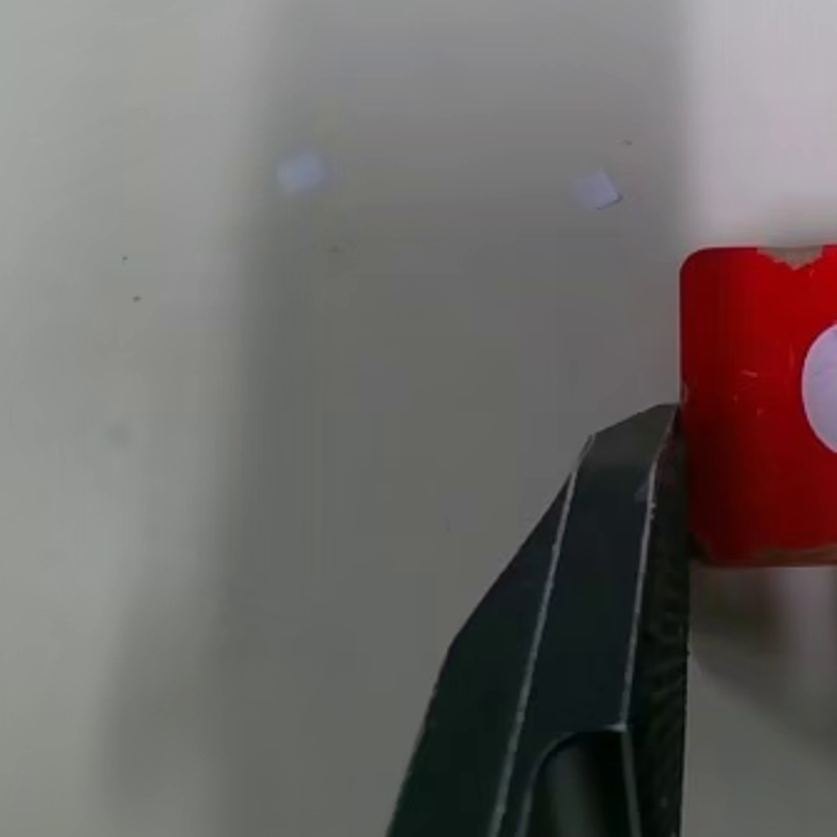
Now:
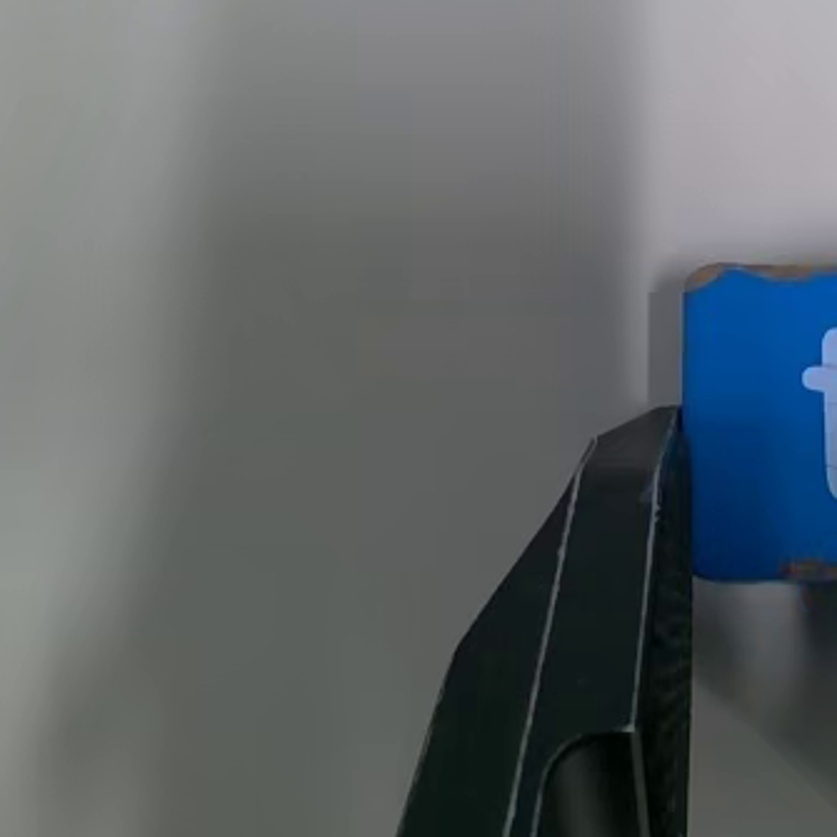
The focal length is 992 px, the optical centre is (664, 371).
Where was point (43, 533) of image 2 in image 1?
hidden
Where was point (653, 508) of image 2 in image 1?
on the gripper
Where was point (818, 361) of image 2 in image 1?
moved
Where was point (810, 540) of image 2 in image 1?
moved
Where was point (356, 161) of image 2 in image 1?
out of view
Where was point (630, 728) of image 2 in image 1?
on the gripper
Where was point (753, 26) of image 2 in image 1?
out of view
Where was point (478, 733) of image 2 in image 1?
on the gripper
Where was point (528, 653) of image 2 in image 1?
on the gripper
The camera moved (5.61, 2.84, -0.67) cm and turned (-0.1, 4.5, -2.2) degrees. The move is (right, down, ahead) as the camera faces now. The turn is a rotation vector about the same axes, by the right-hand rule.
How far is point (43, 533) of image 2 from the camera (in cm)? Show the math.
Same point in image 1: hidden, so can't triangulate
Depth ≈ 10.9 cm
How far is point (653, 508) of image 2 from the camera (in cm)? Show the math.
Same point in image 1: it moves with the camera, so can't triangulate
Depth ≈ 7.5 cm
